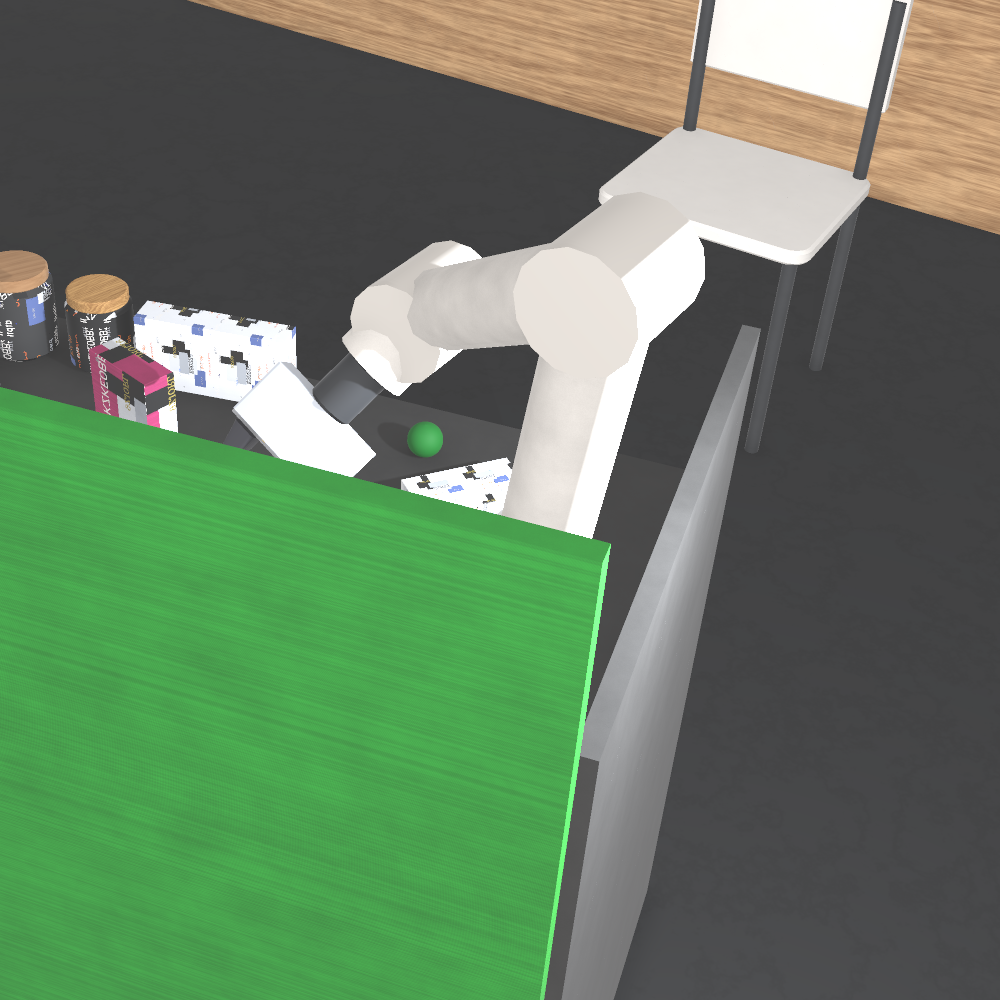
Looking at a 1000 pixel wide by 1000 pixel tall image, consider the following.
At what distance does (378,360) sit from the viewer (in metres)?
1.287

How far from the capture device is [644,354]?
102.6 cm

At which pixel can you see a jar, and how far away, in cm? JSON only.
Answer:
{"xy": [97, 315], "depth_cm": 172.4}

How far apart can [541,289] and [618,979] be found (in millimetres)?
1299

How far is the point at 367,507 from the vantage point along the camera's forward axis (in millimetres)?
932

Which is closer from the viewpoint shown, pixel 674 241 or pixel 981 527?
pixel 674 241

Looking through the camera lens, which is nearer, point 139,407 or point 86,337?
point 139,407

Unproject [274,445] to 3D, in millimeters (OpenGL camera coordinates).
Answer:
(-199, 48, -1320)

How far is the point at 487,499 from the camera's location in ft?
5.179

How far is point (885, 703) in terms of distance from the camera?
2496 mm

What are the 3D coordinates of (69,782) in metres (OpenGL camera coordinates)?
(-0.345, -0.226, -1.200)

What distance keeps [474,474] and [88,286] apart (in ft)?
1.705

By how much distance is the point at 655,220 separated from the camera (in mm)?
986

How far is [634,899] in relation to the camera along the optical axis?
1.908 metres

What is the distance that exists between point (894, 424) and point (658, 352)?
537mm

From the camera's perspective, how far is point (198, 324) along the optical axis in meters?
1.706

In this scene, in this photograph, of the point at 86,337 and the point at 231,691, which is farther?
the point at 86,337

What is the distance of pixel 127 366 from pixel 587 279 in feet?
2.257
